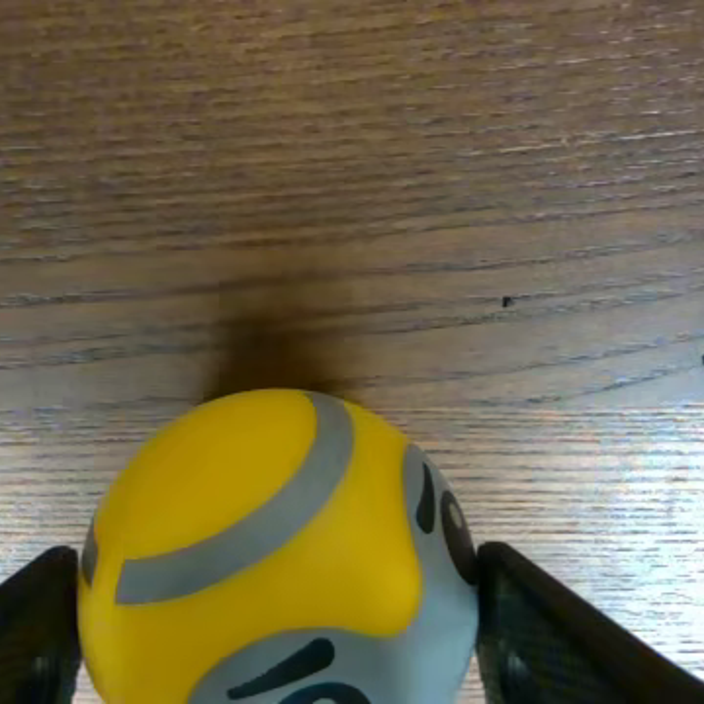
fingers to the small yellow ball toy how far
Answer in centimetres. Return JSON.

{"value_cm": 1.8}

